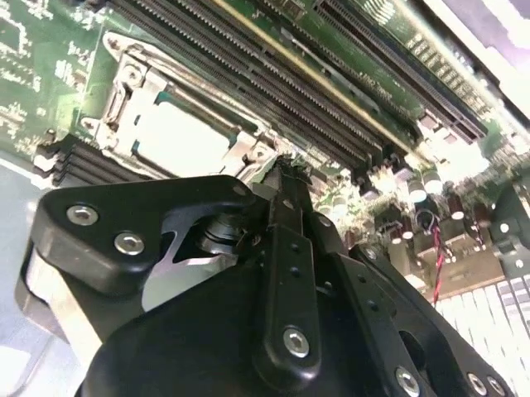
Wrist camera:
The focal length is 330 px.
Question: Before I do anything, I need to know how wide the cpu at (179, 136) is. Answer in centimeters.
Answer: Around 4.6 centimeters

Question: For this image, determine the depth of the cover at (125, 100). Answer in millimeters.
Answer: Around 157 millimeters

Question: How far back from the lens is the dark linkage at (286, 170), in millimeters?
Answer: Around 157 millimeters

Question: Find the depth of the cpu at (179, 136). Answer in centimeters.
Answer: Around 16.5 centimeters

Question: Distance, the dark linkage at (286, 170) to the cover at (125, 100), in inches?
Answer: Around 3.3 inches

